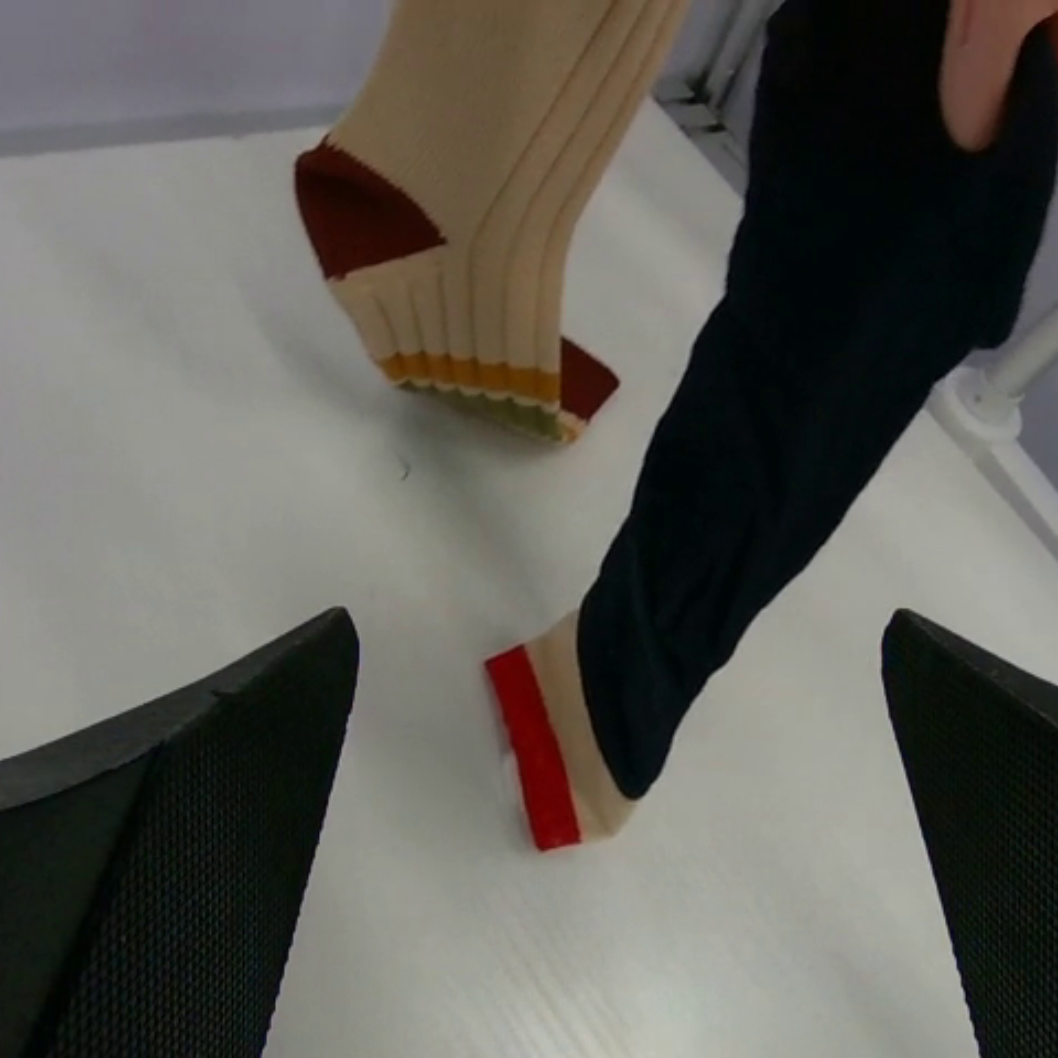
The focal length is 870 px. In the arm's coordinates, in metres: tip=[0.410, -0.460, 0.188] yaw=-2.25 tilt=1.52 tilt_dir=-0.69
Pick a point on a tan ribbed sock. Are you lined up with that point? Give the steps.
Tan ribbed sock: pixel (483, 131)
Where the gripper would land if it went straight down: (445, 883)
Error right in the image ≈ -0.038 m, ignoring height (the point only appears right of the landing spot because of the viewpoint)
Error up in the image ≈ 0.156 m
Image right, in the arm's axes = (cos(yaw), sin(yaw)) = (cos(-2.25), sin(-2.25)) = (-0.628, -0.778)
Image up, in the arm's axes = (-sin(yaw), cos(yaw)) = (0.778, -0.628)
Move = error right × image right + error up × image up = -0.038 × (-0.628, -0.778) + 0.156 × (0.778, -0.628) = (0.145, -0.068) m
New position = tip + move = (0.410, -0.460) + (0.145, -0.068) = (0.555, -0.528) m
Length of the move = √(0.145² + (-0.068)²) = 0.160 m
Lined up (within 0.02 m)? 0.160 ≥ 0.02, so no
